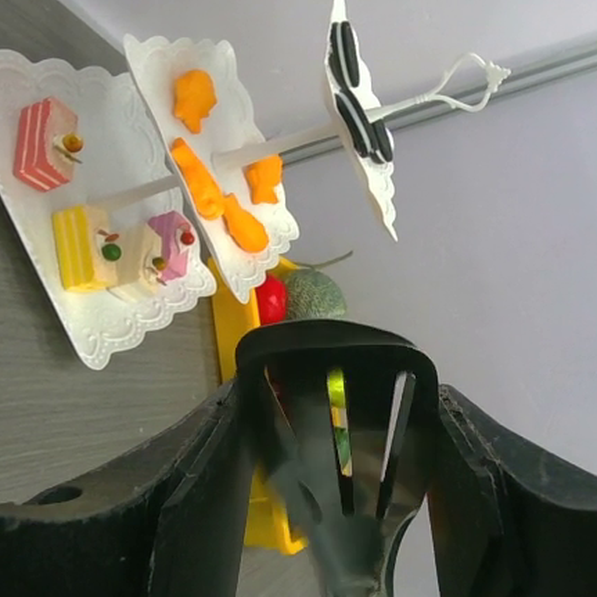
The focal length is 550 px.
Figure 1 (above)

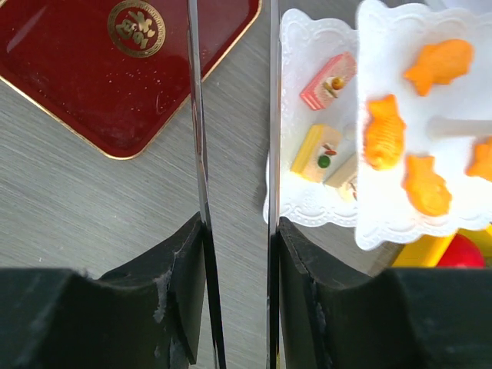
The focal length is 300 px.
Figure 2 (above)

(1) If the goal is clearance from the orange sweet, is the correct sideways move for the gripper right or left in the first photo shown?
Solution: right
